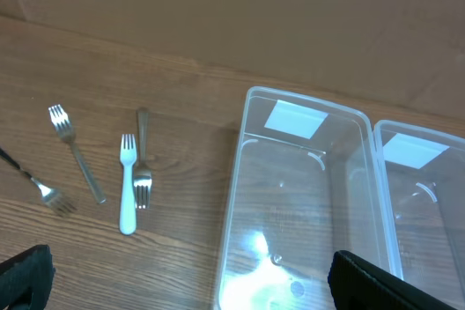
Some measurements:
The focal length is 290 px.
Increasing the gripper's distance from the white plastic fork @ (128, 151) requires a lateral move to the right.
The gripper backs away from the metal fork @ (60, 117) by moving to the right.
